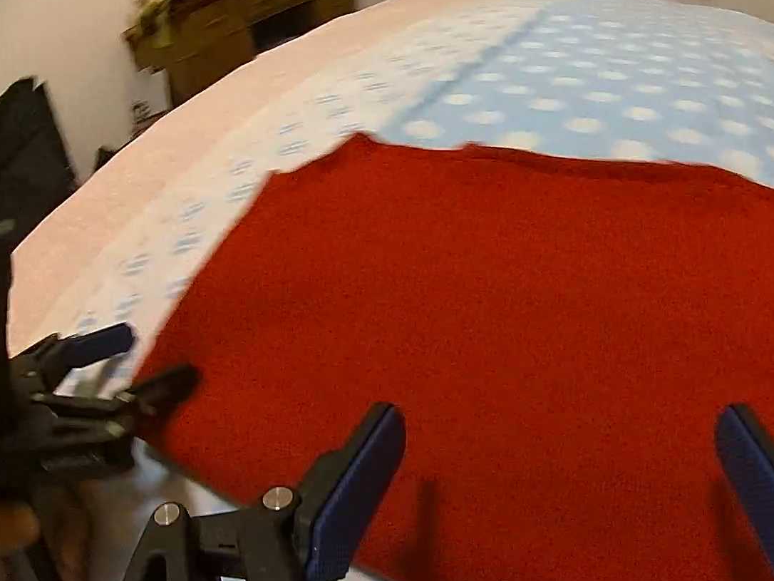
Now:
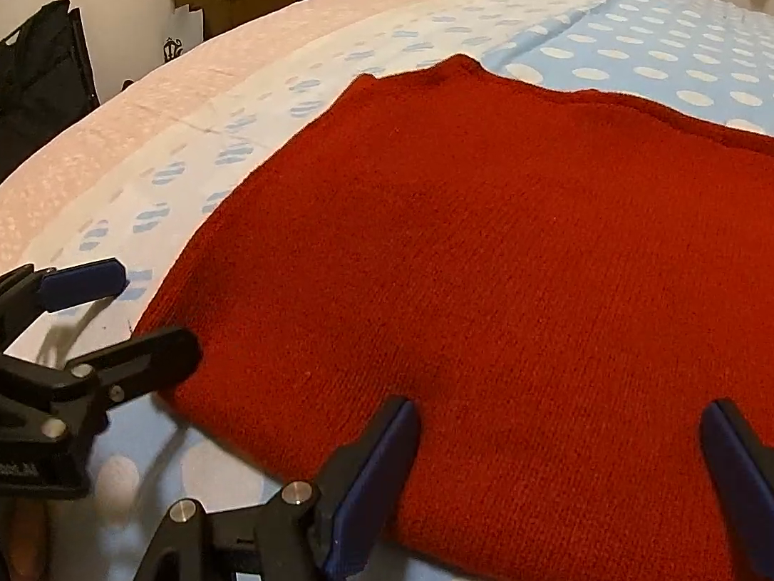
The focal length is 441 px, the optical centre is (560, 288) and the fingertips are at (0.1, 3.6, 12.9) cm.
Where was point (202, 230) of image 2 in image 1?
[162, 322]
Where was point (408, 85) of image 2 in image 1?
[311, 173]
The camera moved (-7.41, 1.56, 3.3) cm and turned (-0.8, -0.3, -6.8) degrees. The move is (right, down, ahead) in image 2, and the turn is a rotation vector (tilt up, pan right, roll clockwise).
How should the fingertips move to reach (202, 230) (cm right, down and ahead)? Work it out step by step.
In image 1: (162, 322)
Lens distortion: too large to triangulate
Depth by eye ≈ 13.7 cm
Right of the camera ≈ -14.9 cm
Down from the camera ≈ -2.4 cm
From the fingertips = (right, down, depth) - fingertips = (-14.9, -2.4, 13.7) - (0.1, 3.6, 12.9) = (-15.0, -6.0, 0.8) cm
Between the fingers? no
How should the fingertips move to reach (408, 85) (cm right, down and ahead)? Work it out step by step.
In image 1: (311, 173)
Lens distortion: too large to triangulate
Depth by eye ≈ 23.5 cm
Right of the camera ≈ -9.2 cm
Down from the camera ≈ -12.3 cm
From the fingertips = (right, down, depth) - fingertips = (-9.2, -12.3, 23.5) - (0.1, 3.6, 12.9) = (-9.3, -15.9, 10.6) cm
Between the fingers? no
